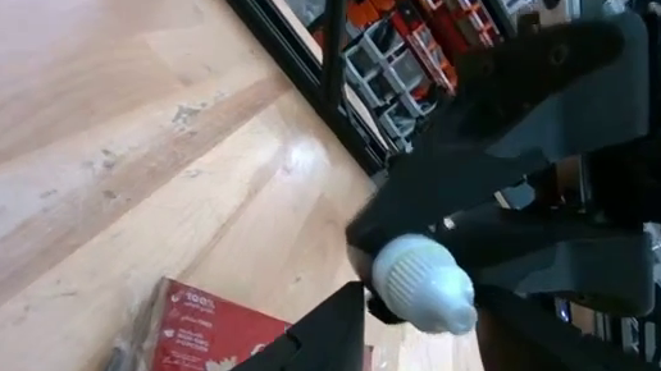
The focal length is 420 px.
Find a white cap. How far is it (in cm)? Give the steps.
Location: (423, 287)
Edge pixels: (388, 243), (462, 333)
Apparent size = sqrt((462 - 388)^2 + (333 - 243)^2) = 117 px
True size: about 2.4 cm
Depth = focal length * true size / apparent size = 420 * 2.4 / 117 = 8.6 cm
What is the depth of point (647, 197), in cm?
12.1
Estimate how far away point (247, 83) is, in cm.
39.8
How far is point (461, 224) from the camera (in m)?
0.132
